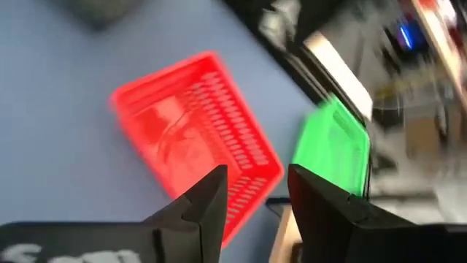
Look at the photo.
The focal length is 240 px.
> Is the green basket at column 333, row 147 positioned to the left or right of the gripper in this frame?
Right
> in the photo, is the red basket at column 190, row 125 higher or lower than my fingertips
Higher
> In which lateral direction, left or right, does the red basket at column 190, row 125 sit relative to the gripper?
Left
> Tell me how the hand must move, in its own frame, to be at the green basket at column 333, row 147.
16.7 cm to the right, 11.5 cm down, 29.5 cm forward
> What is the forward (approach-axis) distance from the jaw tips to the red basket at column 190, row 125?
14.9 cm
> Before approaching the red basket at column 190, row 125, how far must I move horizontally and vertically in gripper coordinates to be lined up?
5.8 cm to the left, 2.5 cm down
